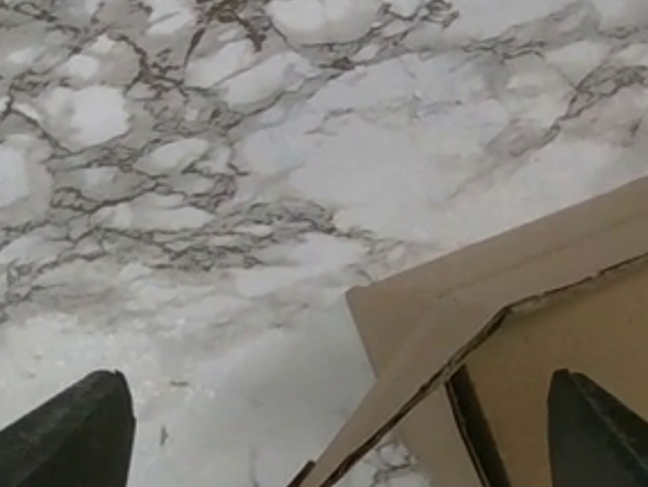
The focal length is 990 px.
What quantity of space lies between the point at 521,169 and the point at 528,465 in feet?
0.668

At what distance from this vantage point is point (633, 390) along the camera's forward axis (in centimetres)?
17.6

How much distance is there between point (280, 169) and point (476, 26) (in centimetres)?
9.1

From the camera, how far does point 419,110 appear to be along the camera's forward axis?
1.193 feet

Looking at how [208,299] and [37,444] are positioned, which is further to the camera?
[208,299]

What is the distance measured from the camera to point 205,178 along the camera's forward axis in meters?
0.359

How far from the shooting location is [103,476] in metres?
0.136

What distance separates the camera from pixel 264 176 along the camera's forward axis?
1.182 ft

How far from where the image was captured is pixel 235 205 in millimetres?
359

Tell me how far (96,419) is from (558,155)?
10.55 inches

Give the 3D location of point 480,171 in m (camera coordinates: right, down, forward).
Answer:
(0.059, -0.026, 0.363)

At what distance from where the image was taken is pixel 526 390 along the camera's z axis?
0.175 m

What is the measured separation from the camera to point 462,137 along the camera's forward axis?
364mm

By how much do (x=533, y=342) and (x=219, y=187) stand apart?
0.202m

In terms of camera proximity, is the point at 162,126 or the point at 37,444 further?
the point at 162,126

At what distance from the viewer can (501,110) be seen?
365 millimetres

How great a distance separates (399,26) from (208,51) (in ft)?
0.232

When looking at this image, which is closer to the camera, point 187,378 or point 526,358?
point 526,358

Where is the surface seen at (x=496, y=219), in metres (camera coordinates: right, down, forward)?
(0.064, -0.009, 0.362)

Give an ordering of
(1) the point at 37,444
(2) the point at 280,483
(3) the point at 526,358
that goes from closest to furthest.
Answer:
1. (1) the point at 37,444
2. (3) the point at 526,358
3. (2) the point at 280,483

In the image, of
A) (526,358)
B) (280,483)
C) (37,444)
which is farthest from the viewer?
(280,483)

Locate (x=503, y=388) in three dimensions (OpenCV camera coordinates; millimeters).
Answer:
(33, 26, 175)

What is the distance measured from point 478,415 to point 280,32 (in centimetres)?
22.1
